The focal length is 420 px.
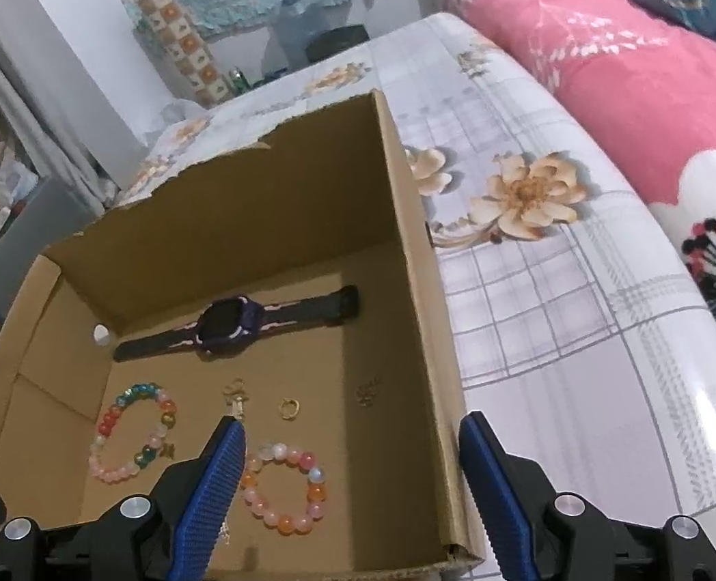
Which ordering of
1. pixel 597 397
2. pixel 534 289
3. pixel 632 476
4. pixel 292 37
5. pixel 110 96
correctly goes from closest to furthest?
pixel 632 476
pixel 597 397
pixel 534 289
pixel 110 96
pixel 292 37

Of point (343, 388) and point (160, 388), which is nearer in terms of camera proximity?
point (343, 388)

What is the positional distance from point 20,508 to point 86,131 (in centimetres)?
190.5

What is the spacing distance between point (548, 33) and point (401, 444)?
1.472ft

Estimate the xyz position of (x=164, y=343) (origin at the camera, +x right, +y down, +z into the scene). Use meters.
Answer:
(-0.154, 0.041, 0.308)

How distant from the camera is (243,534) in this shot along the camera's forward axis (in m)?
0.20

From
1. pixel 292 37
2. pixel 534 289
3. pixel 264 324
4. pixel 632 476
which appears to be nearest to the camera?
pixel 632 476

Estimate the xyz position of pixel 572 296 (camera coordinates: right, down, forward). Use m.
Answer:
(0.117, 0.002, 0.208)

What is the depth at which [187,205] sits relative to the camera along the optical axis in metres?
0.26

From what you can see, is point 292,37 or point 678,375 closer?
point 678,375

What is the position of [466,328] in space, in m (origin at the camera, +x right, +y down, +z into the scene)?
(0.062, 0.021, 0.233)

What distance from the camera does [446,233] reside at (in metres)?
0.28

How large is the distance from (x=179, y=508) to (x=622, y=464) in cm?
17.5

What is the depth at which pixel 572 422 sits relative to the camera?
17.3 centimetres

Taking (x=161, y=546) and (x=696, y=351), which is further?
(x=696, y=351)

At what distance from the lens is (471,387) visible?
0.21m

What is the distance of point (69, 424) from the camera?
263 mm

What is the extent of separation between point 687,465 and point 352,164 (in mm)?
237

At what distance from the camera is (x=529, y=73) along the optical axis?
0.39 m

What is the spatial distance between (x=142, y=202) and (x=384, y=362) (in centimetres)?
19.1

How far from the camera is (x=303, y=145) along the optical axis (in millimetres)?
233

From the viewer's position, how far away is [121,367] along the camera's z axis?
1.050 ft

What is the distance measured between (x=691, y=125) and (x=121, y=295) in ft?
1.56
